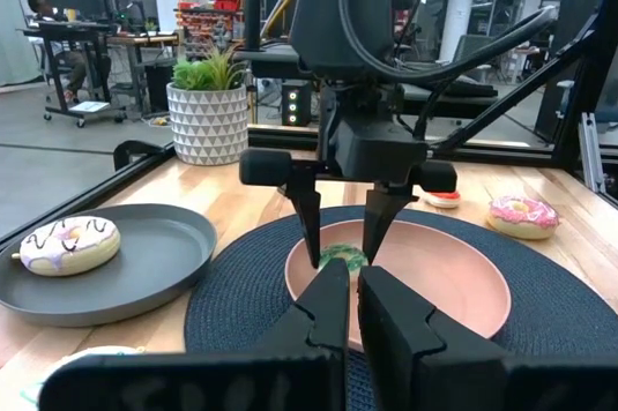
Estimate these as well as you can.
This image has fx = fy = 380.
which way to slide the round pink plate @ (449,273) so it lines up with the gripper, left or right in the photo?
=> left
As the picture shows it, must the donut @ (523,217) be moved right or left so that it lines up with the unmoving gripper?
=> left
